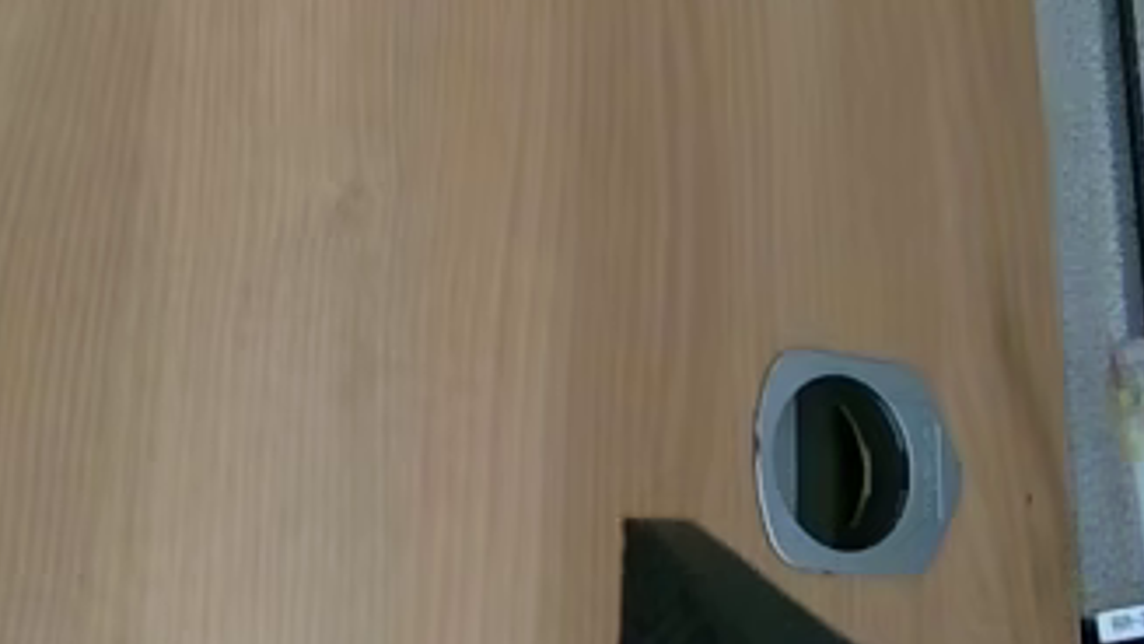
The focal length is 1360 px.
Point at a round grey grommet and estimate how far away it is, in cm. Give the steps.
Location: (855, 446)
Edge pixels: (858, 358), (858, 572)
Size in the image = 572 − 358 = 214 px
True size ≈ 6.7 cm
Distance = focal length × true size / size in the image = 1360 × 6.7 / 214 = 42.6 cm
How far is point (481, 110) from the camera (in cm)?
40.8
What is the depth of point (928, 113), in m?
0.48
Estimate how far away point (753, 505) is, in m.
0.42
